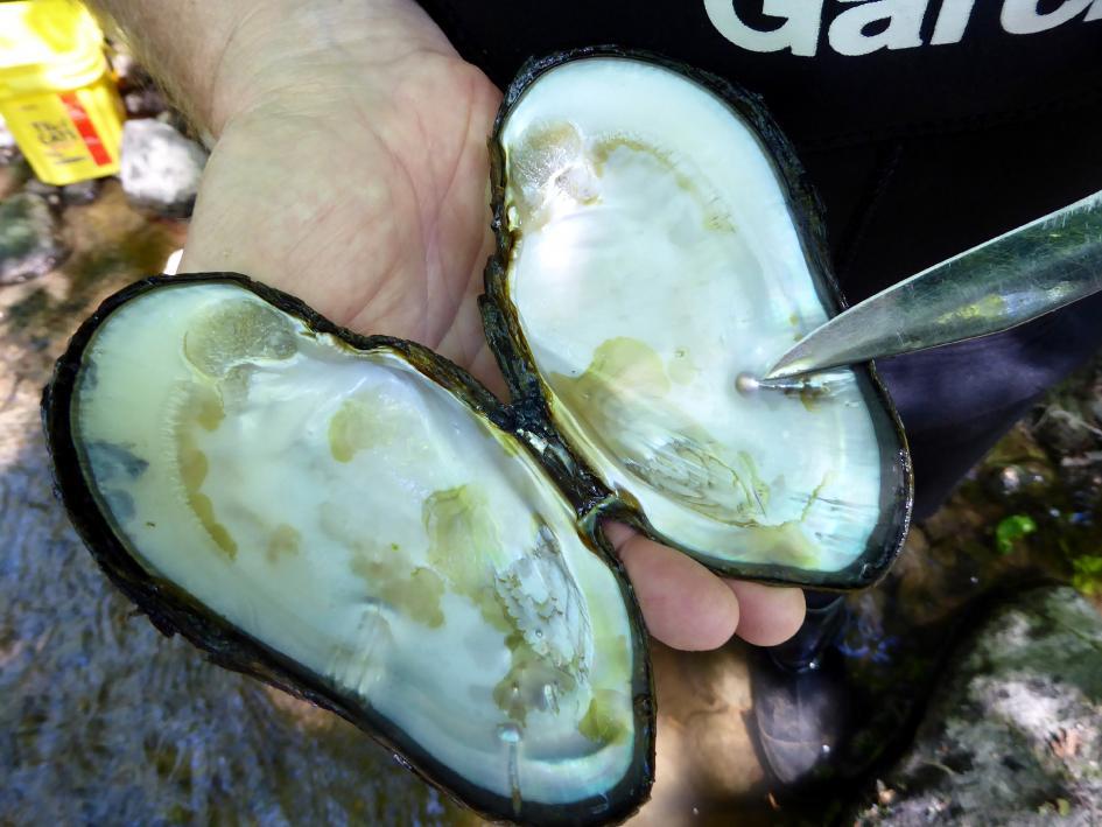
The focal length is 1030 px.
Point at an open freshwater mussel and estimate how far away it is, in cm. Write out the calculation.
Pixel: (486, 492)
Edges: (137, 603), (836, 300)
Apparent size = sqrt((836 - 137)^2 + (603 - 300)^2) = 762 px
Real size: about 13.6 cm
Distance from the camera = focal length * real size / apparent size = 1030 * 13.6 / 762 = 18.4 cm
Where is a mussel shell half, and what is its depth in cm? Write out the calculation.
Pixel: (257, 643)
Edges: (70, 344), (648, 778)
Apparent size = sqrt((648 - 70)^2 + (778 - 344)^2) = 723 px
Real size: about 12.1 cm
Distance from the camera = focal length * real size / apparent size = 1030 * 12.1 / 723 = 17.2 cm
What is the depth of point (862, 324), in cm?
17.9
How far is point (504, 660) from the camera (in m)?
0.18
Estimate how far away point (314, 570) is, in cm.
17.9
